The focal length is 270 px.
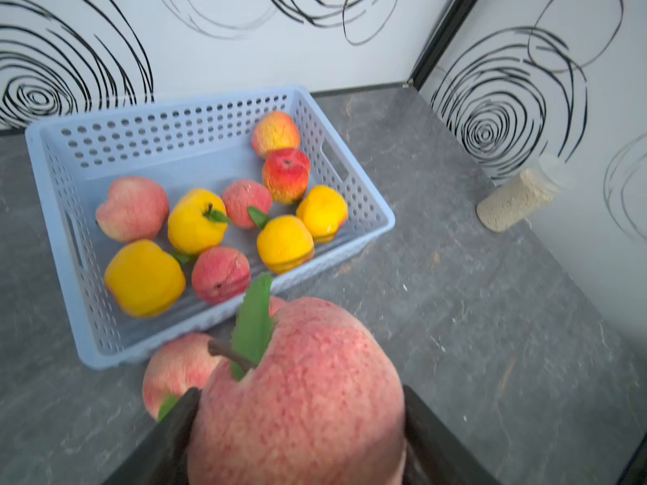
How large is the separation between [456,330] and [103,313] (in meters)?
0.44

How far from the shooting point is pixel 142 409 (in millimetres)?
248

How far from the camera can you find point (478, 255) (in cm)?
49.6

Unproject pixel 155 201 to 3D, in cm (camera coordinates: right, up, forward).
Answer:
(-18.8, 4.3, 28.6)

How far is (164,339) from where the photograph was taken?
21.4 centimetres

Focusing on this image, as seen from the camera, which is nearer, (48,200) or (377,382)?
(377,382)

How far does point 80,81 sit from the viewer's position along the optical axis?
0.35m

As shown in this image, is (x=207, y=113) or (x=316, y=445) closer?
(x=316, y=445)

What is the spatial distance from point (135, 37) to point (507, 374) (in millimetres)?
681

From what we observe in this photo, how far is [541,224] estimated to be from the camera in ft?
2.01

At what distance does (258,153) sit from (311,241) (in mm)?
175

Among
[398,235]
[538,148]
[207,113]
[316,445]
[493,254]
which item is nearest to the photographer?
[316,445]

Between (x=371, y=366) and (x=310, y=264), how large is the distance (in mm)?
205

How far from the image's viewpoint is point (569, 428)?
0.40 metres

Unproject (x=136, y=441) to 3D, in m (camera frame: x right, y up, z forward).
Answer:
(-0.175, -0.175, 0.236)

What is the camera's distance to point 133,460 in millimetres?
59

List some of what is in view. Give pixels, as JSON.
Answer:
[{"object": "green leaf", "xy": [253, 319]}]

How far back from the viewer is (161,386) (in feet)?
0.69
